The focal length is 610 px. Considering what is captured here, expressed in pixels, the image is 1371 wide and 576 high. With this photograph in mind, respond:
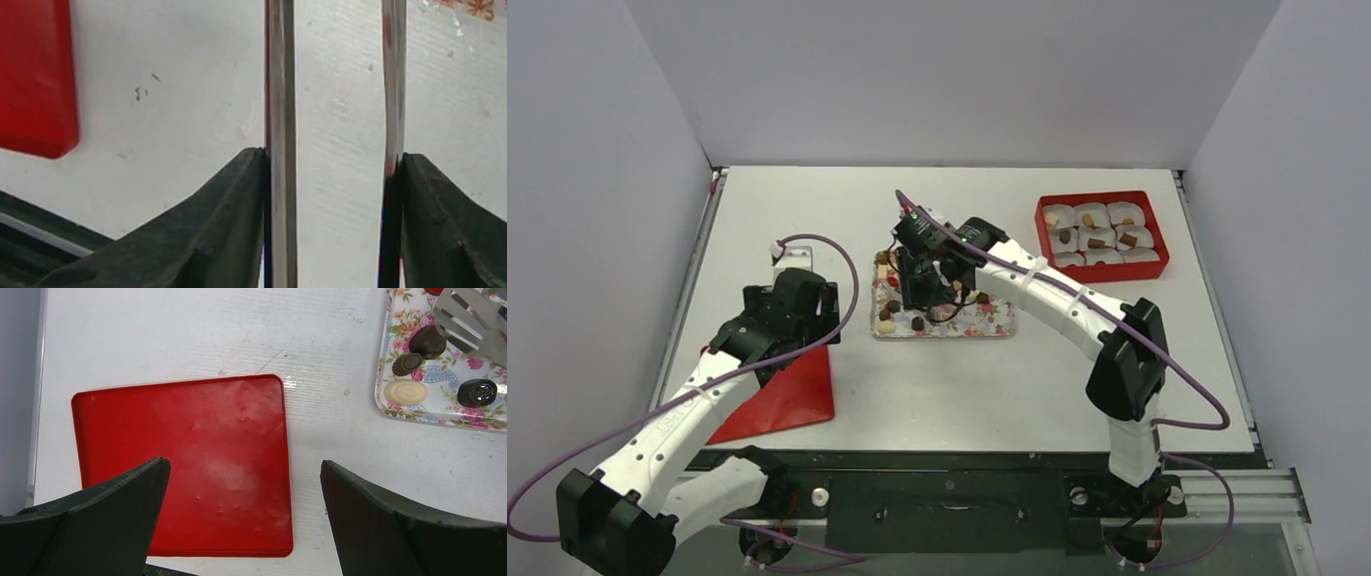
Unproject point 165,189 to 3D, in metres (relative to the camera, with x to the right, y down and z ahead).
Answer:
(-0.050, 0.026, 0.376)

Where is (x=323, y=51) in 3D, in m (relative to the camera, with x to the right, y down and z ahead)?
(0.035, -0.046, 0.300)

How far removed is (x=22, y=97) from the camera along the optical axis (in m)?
0.379

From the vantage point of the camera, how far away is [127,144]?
0.371m

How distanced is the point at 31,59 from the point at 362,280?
0.228m

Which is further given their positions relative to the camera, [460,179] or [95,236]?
[95,236]

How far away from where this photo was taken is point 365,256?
348 millimetres

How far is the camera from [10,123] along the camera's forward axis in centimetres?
39.2

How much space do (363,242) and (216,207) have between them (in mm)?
254

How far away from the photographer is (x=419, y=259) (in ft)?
0.331

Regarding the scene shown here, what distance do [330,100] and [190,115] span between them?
8.2cm

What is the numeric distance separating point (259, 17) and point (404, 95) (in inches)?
3.25

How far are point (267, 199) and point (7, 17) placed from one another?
0.901 ft

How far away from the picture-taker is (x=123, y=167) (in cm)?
37.9

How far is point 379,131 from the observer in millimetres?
310

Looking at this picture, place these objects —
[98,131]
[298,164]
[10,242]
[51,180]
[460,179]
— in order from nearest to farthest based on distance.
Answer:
[460,179], [298,164], [98,131], [51,180], [10,242]

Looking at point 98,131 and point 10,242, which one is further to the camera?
point 10,242

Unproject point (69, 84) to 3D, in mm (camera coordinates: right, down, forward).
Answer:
(-103, -35, 362)

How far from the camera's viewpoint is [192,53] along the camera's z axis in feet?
1.073

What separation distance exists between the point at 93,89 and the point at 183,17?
7.7 cm

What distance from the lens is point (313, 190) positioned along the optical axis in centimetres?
34.0

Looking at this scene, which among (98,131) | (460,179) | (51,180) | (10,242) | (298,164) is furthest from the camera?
(10,242)
